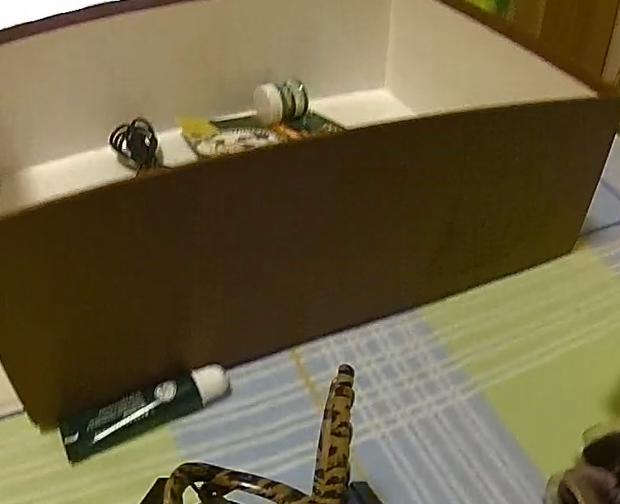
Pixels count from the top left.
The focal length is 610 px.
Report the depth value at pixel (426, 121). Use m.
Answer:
0.238 m
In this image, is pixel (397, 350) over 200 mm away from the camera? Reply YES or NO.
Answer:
YES
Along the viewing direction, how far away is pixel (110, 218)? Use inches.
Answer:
8.1 in
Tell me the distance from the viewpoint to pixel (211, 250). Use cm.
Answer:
23.6 cm
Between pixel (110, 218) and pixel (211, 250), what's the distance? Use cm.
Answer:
4.5 cm
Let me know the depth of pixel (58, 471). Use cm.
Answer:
24.5 cm
